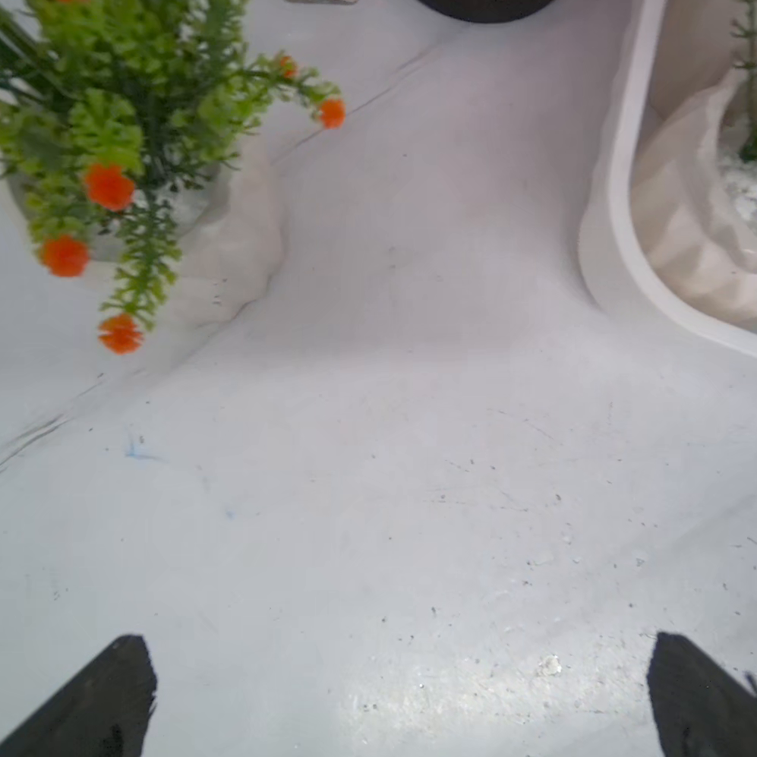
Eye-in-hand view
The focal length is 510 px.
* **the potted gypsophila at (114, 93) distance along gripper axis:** 7.1 cm
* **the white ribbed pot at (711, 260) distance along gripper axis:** 13.0 cm
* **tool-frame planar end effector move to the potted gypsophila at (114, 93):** 6.3 cm to the left / 8.8 cm up
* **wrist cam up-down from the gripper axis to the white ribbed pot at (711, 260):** 3.4 cm up
